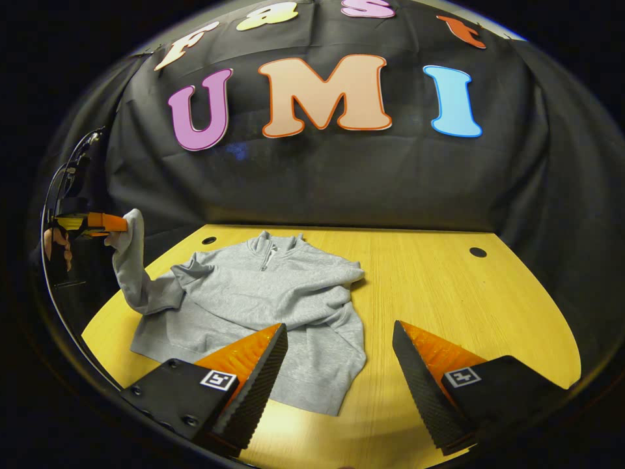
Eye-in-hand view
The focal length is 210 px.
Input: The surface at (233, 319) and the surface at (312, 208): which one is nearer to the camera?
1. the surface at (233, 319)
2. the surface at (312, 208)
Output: 1
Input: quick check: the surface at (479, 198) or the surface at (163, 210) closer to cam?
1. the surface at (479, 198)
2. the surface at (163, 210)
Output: 1
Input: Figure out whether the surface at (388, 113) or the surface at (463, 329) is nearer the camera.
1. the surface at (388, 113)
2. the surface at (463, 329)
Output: 2
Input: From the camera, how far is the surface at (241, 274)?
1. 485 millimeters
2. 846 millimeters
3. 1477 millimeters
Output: 1
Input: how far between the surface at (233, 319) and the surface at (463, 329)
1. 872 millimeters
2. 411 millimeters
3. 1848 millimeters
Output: 2
